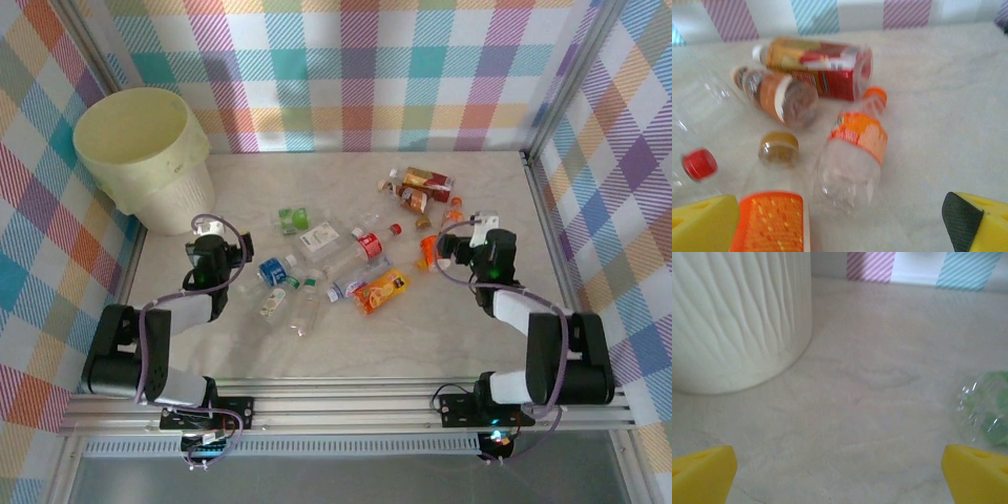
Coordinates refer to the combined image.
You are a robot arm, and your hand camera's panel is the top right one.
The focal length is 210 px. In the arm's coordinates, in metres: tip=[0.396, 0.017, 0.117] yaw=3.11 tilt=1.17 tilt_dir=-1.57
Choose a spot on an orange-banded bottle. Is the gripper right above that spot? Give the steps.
Orange-banded bottle: at (853, 157)
Spot straight below the gripper: (850, 250)
Error right in the picture ≈ 0.006 m
Error up in the picture ≈ 0.057 m
Picture right, in the arm's axes = (cos(yaw), sin(yaw)) = (cos(3.11), sin(3.11)) = (-1.000, 0.032)
Picture up, in the arm's axes = (-sin(yaw), cos(yaw)) = (-0.032, -1.000)
Move = error right × picture right + error up × picture up = 0.006 × (-1.000, 0.032) + 0.057 × (-0.032, -1.000) = (-0.008, -0.057) m
New position = tip + move = (0.396, 0.017) + (-0.008, -0.057) = (0.388, -0.040) m
Distance to move = √((-0.008)² + (-0.057)²) = 0.058 m
Lined up (within 0.02 m)? 0.058 ≥ 0.02, so no
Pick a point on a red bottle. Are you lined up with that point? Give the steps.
Red bottle: at (824, 66)
Spot straight below the gripper: (850, 250)
Error right in the picture ≈ -0.022 m
Error up in the picture ≈ 0.183 m
Picture right, in the arm's axes = (cos(yaw), sin(yaw)) = (cos(3.11), sin(3.11)) = (-1.000, 0.032)
Picture up, in the arm's axes = (-sin(yaw), cos(yaw)) = (-0.032, -1.000)
Move = error right × picture right + error up × picture up = -0.022 × (-1.000, 0.032) + 0.183 × (-0.032, -1.000) = (0.016, -0.184) m
New position = tip + move = (0.396, 0.017) + (0.016, -0.184) = (0.412, -0.167) m
Distance to move = √(0.016² + (-0.184)²) = 0.185 m
Lined up (within 0.02 m)? 0.185 ≥ 0.02, so no
